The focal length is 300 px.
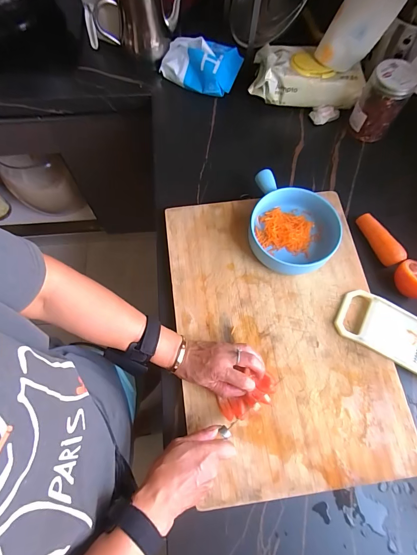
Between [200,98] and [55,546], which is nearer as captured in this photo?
[55,546]

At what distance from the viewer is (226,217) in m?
0.582

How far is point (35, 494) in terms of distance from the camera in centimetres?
24.3

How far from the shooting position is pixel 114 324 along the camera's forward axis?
39.4 centimetres

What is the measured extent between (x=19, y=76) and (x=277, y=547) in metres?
1.056

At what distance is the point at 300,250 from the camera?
53.8cm

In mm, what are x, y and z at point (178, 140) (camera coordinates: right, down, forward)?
(-81, -374, 855)

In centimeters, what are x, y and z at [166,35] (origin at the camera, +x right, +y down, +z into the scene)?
(-9.6, -55.1, 72.6)

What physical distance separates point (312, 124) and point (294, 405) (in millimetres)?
592

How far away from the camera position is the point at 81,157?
2.985 ft

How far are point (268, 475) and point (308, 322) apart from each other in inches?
9.48

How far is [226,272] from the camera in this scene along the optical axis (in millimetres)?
539

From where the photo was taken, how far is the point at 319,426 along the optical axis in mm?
446

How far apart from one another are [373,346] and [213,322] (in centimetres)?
26.2

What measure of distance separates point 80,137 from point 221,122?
388mm

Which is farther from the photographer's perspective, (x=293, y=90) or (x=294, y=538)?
(x=293, y=90)

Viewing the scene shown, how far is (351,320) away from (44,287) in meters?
0.459

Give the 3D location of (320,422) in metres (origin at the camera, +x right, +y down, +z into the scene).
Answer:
(0.170, 0.220, 0.448)

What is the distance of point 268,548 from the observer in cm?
40.0

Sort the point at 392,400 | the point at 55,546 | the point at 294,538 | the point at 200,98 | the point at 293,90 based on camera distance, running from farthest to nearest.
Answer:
the point at 200,98 → the point at 293,90 → the point at 392,400 → the point at 294,538 → the point at 55,546

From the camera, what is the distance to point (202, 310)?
51.2cm

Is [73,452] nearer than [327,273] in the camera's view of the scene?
Yes

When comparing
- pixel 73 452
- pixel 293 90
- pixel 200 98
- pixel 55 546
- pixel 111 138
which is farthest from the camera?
pixel 111 138
